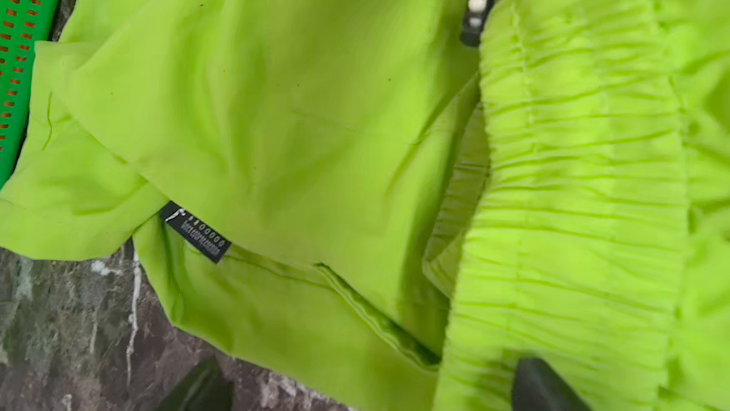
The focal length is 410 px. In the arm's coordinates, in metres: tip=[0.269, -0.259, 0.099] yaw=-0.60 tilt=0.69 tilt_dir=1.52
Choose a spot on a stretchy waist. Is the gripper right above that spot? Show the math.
Stretchy waist: at (578, 162)
Spot straight below the gripper: (443, 307)
Error right in the image: about 0.045 m
Error up in the image: about 0.047 m
Image right, in the arm's axes = (cos(yaw), sin(yaw)) = (cos(-0.60), sin(-0.60)) = (0.825, -0.565)
Image up, in the arm's axes = (-sin(yaw), cos(yaw)) = (0.565, 0.825)
Move = error right * image right + error up * image up = 0.045 * (0.825, -0.565) + 0.047 * (0.565, 0.825) = (0.064, 0.013) m
Target = tip + move = (0.269, -0.259) + (0.064, 0.013) = (0.333, -0.246) m
Length of the move = sqrt(0.064^2 + 0.013^2) = 0.065 m
Lined up (within 0.02 m)? 0.065 >= 0.02, so no
